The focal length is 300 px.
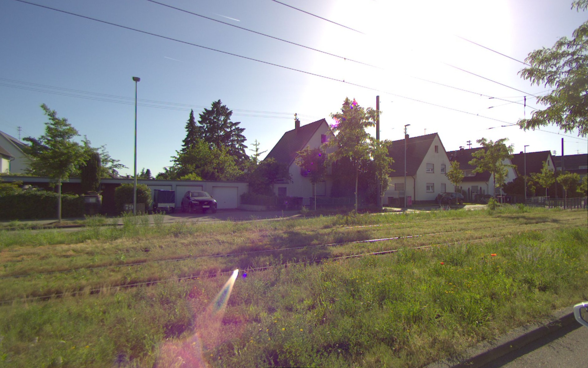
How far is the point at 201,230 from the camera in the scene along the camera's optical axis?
9.97 metres

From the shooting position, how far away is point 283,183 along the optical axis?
31735 mm

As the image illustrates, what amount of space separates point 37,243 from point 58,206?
1260 cm

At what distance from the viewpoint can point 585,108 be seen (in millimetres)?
8255

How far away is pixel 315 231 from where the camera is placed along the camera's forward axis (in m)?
9.04

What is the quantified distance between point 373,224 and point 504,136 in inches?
727

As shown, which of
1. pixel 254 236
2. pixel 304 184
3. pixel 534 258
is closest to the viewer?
pixel 534 258

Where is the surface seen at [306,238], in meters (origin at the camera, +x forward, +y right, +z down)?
(8.40, 0.29, 1.40)

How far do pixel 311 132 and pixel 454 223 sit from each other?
74.3 ft

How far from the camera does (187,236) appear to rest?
8438mm

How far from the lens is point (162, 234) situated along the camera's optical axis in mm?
9329

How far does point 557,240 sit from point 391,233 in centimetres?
410

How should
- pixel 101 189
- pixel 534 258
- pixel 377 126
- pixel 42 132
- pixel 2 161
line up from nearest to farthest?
pixel 534 258 < pixel 42 132 < pixel 101 189 < pixel 377 126 < pixel 2 161

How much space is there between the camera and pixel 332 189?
31762mm

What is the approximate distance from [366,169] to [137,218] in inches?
947

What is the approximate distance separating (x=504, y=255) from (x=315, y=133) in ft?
93.7

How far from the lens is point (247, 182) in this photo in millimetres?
29378

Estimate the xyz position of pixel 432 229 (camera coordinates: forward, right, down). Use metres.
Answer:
(10.83, 4.90, 1.48)

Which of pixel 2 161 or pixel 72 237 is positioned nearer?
pixel 72 237

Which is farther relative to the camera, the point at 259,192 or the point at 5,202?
the point at 259,192

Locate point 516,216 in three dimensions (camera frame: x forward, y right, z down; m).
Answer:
(15.20, 11.11, 1.49)

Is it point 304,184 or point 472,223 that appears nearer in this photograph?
point 472,223

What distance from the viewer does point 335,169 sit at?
1266 inches
